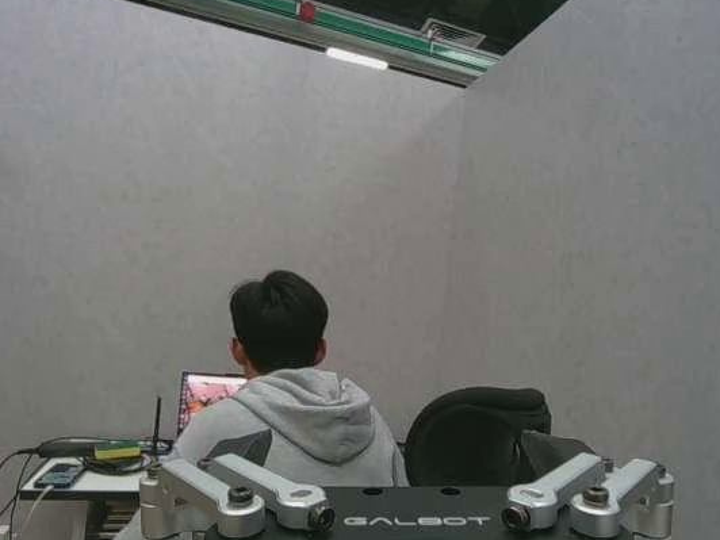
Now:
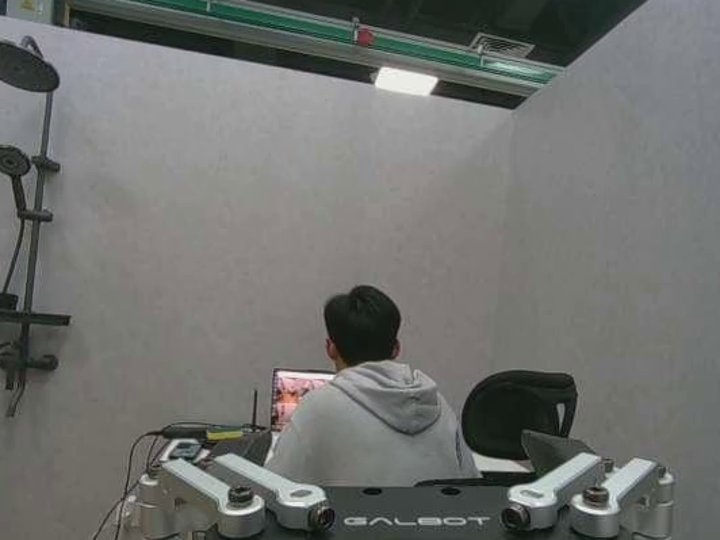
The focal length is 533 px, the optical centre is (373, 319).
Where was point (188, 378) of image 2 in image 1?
[80, 382]
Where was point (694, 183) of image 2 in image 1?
[674, 162]
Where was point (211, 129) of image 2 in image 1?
[114, 86]
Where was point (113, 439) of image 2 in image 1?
out of view
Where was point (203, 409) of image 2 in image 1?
[97, 419]
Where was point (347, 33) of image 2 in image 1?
[288, 5]
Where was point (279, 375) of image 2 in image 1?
[189, 380]
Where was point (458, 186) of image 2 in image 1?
[402, 169]
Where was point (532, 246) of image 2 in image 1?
[483, 238]
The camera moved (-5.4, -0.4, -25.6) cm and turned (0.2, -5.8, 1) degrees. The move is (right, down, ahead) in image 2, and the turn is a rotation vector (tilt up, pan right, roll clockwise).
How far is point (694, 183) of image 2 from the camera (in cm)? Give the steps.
Same point in image 1: (674, 162)
Lens distortion: small
Corrected for the turn = (674, 162) rotated by (-0.2, 5.8, -1) degrees = (746, 148)
Parallax in x = 746 - 694 = 52 px
Pixels from centre = 746 - 373 = 373 px
Depth = (focal length * move right - pixels from centre * move ahead) / parallax = (533 * (-5.4) - 373 * (-25.6)) / 52 = (-2878.2 - (-9548.8)) / 52 = 6670.6 / 52 = 128.3 cm
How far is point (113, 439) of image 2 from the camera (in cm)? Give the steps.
Same point in image 1: out of view, so can't triangulate
Depth by eye ~ 200.6 cm
